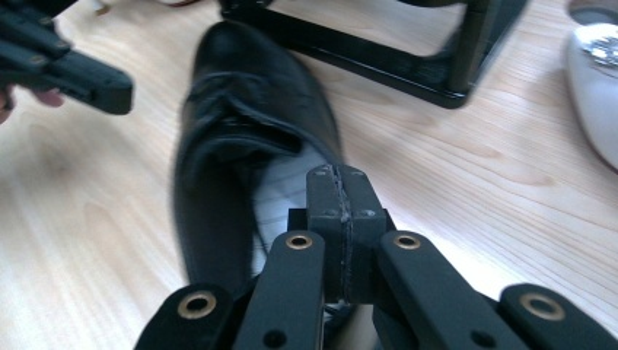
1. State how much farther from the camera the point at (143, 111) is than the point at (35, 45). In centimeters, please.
12.7 cm
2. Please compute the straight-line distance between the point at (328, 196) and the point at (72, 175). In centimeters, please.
29.5 cm
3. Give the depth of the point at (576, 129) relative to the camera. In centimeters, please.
20.6 cm
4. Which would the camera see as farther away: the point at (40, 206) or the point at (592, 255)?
The point at (40, 206)
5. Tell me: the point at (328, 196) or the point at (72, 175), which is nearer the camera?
The point at (328, 196)
